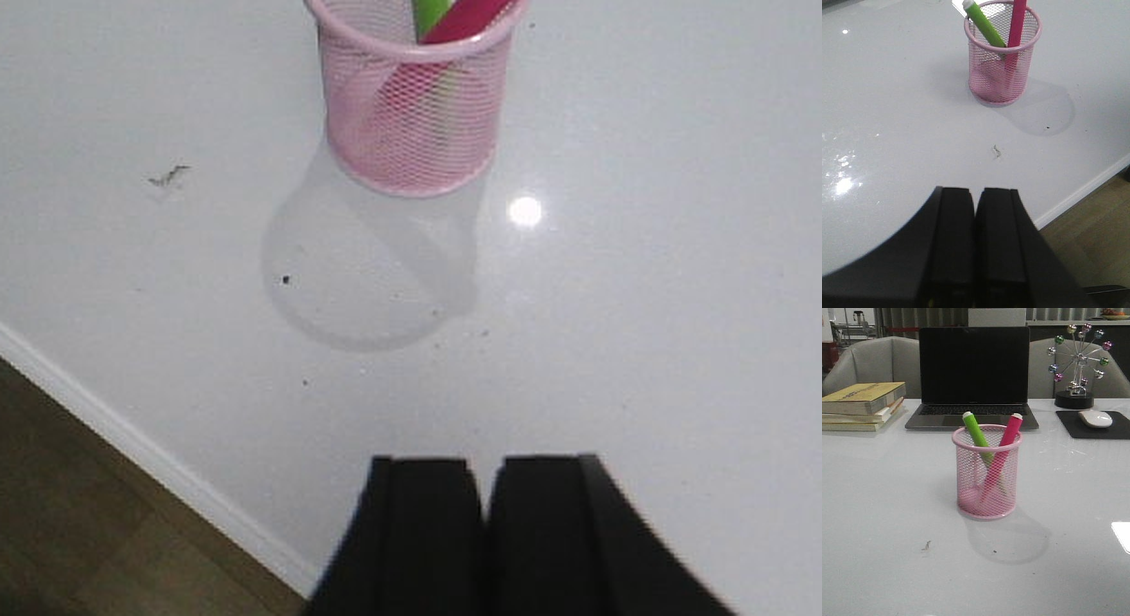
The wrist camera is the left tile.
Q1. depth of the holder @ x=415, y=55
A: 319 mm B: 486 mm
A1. A

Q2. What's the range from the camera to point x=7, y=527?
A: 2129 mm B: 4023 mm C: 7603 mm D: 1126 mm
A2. D

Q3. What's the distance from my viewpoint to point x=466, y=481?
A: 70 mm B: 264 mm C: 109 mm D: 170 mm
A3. C

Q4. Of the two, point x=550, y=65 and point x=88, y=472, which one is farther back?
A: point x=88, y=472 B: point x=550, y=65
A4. A

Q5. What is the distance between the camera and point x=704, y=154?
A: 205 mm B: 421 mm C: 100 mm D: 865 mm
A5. B

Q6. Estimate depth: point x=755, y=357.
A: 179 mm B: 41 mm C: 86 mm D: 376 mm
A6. D

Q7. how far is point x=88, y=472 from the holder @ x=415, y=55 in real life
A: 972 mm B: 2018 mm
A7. A

